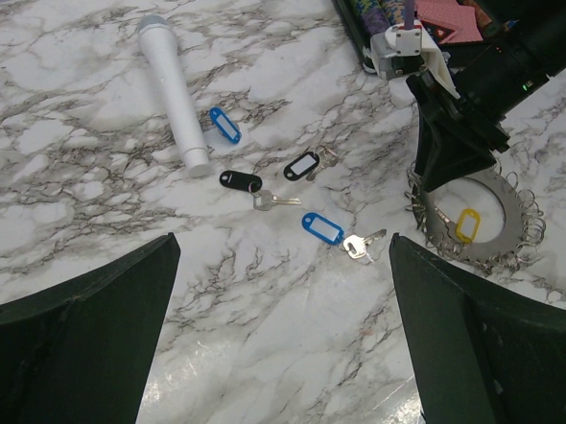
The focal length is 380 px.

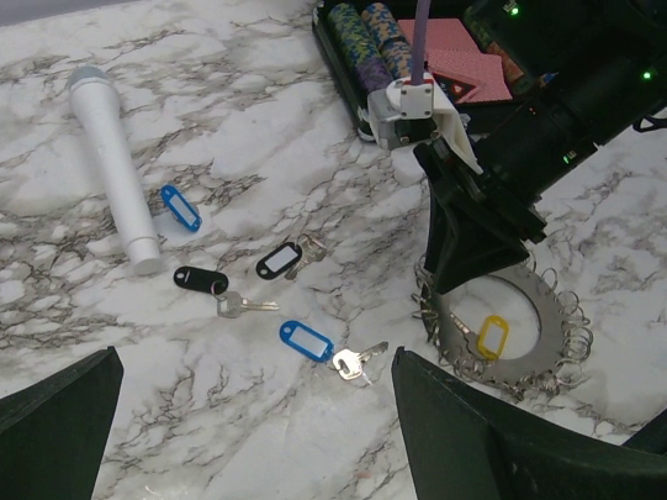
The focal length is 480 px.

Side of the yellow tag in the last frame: right.
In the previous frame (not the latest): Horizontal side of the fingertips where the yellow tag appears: right
